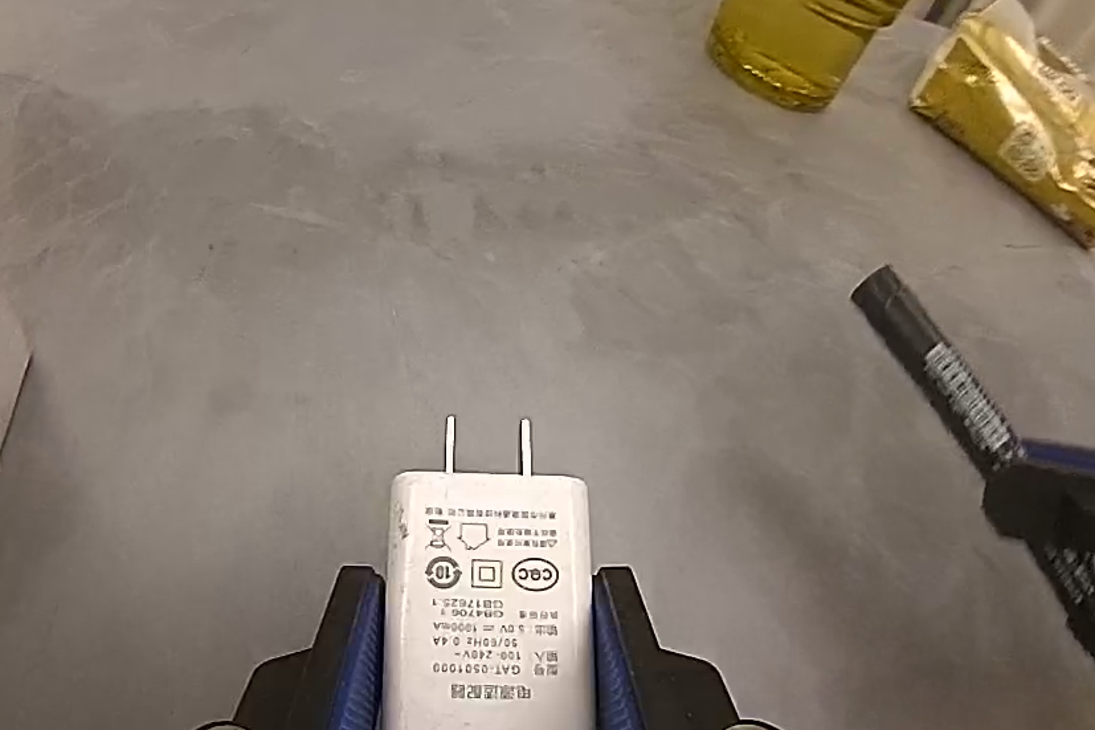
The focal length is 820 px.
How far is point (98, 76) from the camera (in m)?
0.245
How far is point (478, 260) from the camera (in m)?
0.231
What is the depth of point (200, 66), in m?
0.258
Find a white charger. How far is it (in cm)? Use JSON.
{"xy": [486, 668], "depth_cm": 10.7}
